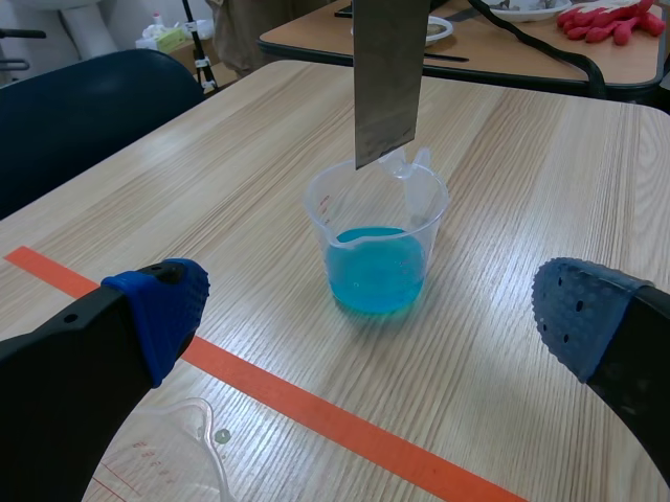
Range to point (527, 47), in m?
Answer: 0.670
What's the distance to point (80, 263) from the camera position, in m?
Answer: 0.380
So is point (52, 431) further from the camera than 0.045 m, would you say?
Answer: yes
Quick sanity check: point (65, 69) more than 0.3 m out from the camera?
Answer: yes
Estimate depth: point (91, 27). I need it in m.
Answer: 2.006
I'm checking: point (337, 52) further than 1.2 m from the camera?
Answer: no
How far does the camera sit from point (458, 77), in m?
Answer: 0.632
